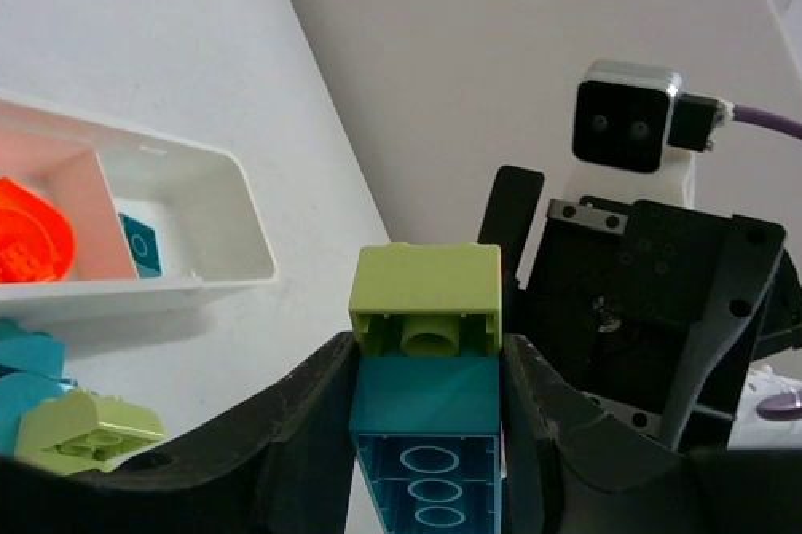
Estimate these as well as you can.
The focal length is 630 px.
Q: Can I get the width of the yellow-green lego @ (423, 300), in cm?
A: 3.2 centimetres
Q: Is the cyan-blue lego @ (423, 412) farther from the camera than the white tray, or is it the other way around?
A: the white tray
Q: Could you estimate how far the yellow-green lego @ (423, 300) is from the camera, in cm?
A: 13.0 centimetres
